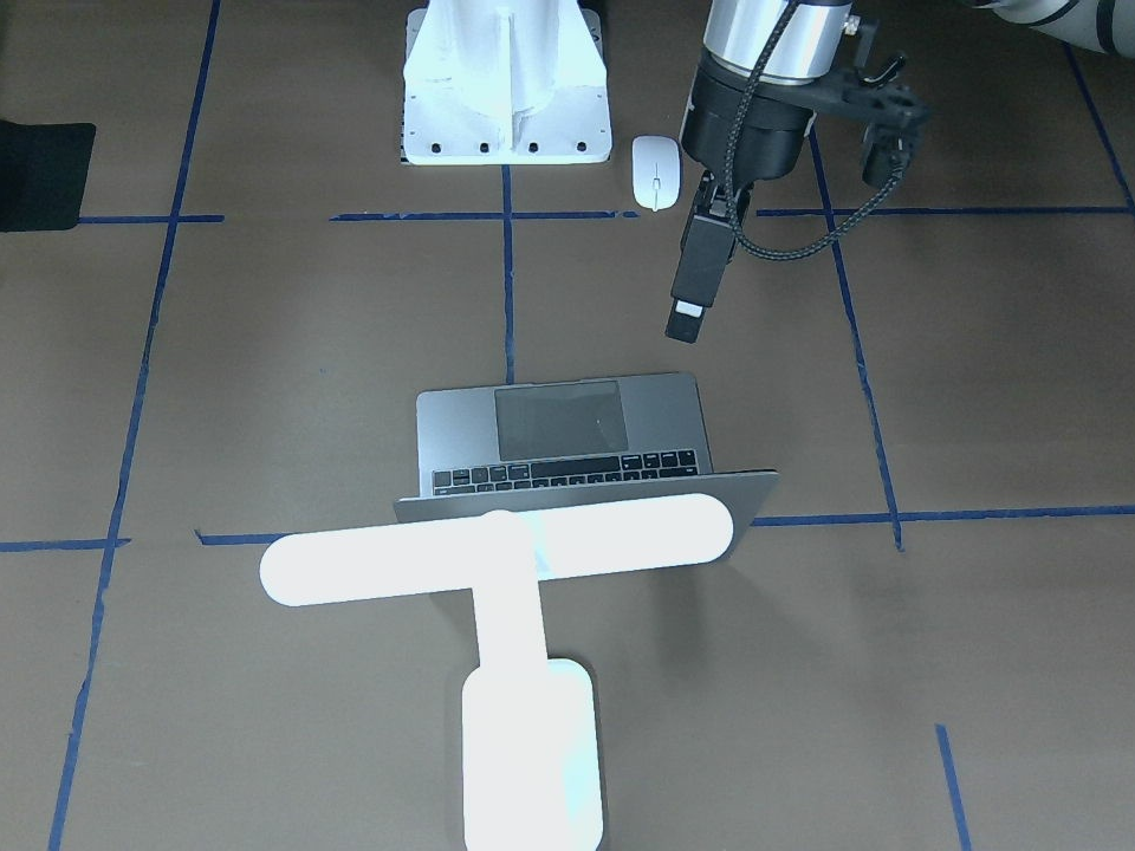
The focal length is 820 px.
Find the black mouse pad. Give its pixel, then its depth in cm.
(2, 176), 97.9 cm
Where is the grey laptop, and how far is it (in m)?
(488, 449), 0.860 m
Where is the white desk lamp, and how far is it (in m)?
(533, 723), 0.435 m
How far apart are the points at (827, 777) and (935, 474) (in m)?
0.340
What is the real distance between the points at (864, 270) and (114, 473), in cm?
87.8
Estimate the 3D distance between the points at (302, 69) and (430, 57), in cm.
19.0
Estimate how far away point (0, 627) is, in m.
0.778
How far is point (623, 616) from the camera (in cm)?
80.6
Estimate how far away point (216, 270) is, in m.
0.953
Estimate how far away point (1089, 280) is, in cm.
100.0
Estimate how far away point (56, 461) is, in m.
0.845
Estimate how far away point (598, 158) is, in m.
1.031
